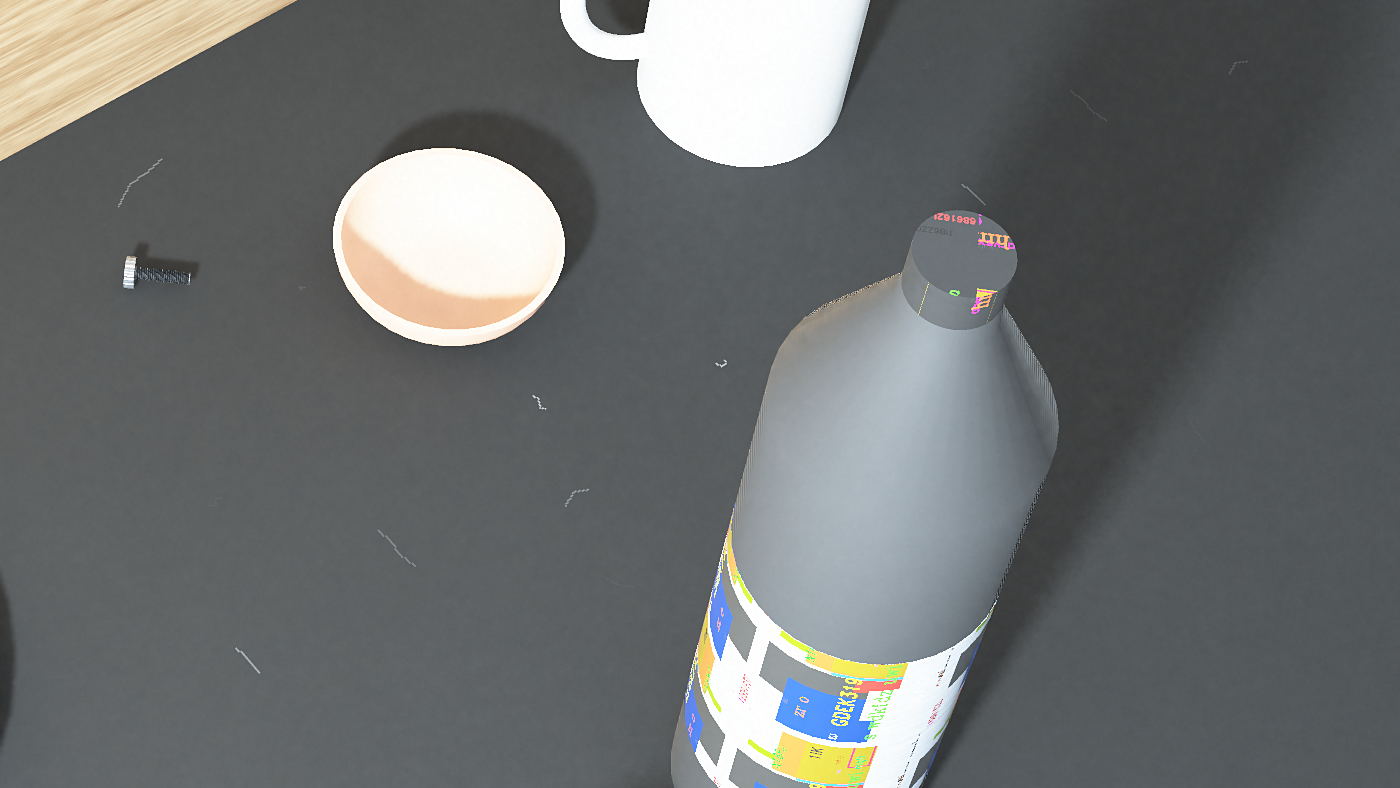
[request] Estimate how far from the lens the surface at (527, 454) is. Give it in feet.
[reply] 4.2 ft
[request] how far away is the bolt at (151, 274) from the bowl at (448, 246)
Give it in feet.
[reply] 0.4 ft
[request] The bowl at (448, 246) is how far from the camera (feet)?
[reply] 4.3 ft
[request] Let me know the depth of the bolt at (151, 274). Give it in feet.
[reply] 4.2 ft
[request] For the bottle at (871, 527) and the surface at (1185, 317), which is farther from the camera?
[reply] the surface at (1185, 317)
